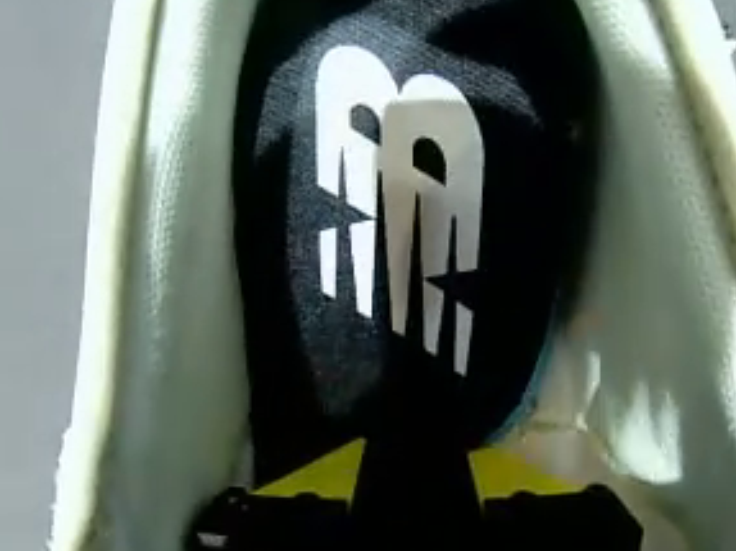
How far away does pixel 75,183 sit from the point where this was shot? approximately 15.6 cm
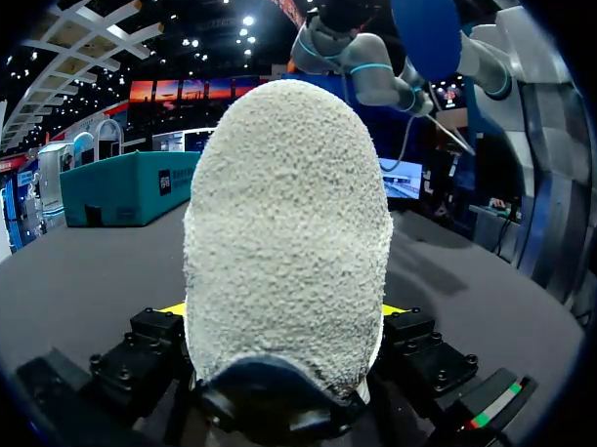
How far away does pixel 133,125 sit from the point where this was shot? approximately 373.3 cm
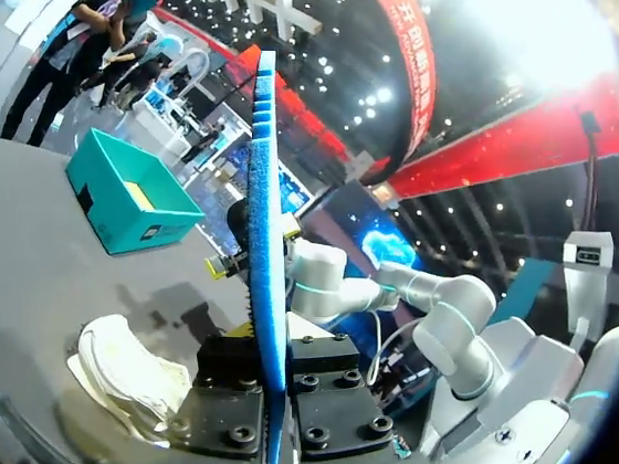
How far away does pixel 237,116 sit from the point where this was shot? approximately 577.7 cm
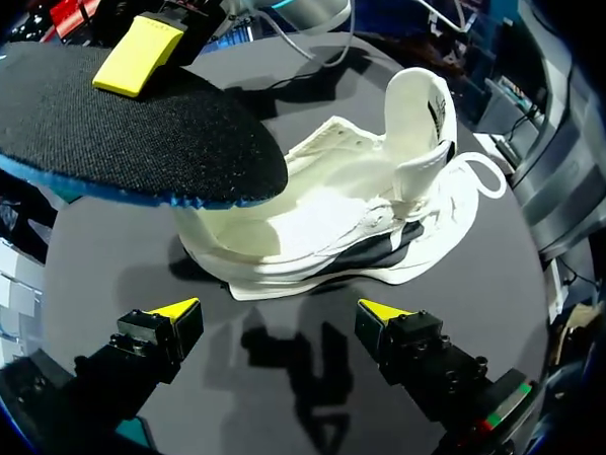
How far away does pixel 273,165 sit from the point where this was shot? approximately 9.3 cm
